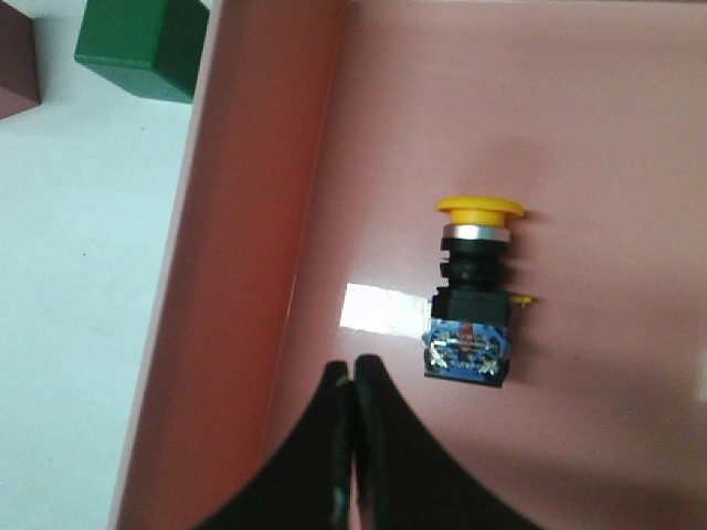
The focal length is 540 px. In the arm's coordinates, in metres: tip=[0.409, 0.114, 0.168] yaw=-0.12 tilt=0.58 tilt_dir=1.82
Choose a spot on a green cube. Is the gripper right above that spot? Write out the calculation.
Green cube: pixel (144, 44)
Where the gripper would land: (428, 373)
Error right in the image ≈ -0.127 m
Error up in the image ≈ 0.158 m
Image right, in the arm's axes = (cos(yaw), sin(yaw)) = (cos(-0.12), sin(-0.12)) = (0.993, -0.120)
Image up, in the arm's axes = (-sin(yaw), cos(yaw)) = (0.120, 0.993)
Move = error right × image right + error up × image up = -0.127 × (0.993, -0.120) + 0.158 × (0.120, 0.993) = (-0.107, 0.172) m
Goal = tip + move = (0.409, 0.114) + (-0.107, 0.172) = (0.302, 0.286) m
Length of the move = √((-0.107)² + 0.172²) = 0.203 m
Lined up (within 0.02 m)? 0.203 ≥ 0.02, so no
